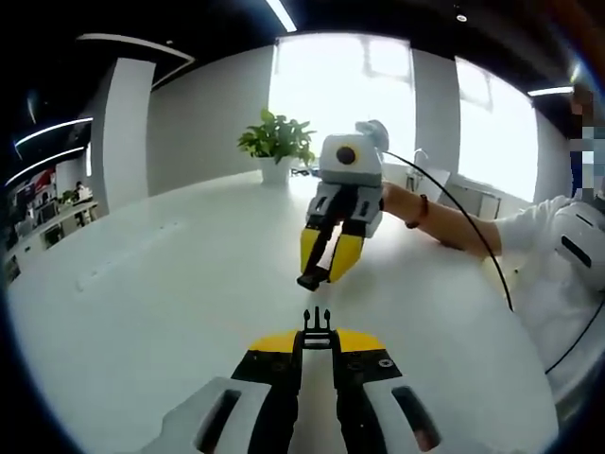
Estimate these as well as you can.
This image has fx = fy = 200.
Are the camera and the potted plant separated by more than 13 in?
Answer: Yes.
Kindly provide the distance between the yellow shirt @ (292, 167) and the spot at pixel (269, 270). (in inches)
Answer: This image doesn't seem to have a yellow shirt in it.
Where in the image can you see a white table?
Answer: (170, 313)
